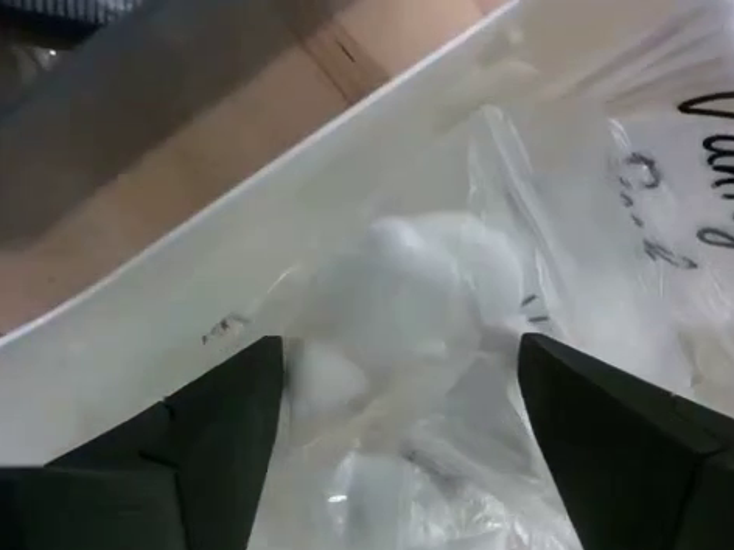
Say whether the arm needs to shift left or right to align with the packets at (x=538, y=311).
Pretty sure it's right.
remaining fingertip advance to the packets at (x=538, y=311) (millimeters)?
13 mm or so.
